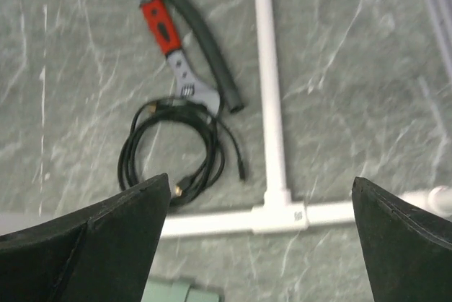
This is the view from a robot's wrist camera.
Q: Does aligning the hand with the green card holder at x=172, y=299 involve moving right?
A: No
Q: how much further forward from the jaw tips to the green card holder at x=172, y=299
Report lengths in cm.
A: 1.8 centimeters
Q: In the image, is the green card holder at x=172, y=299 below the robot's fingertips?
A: Yes
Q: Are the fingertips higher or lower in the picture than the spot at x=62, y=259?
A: Higher
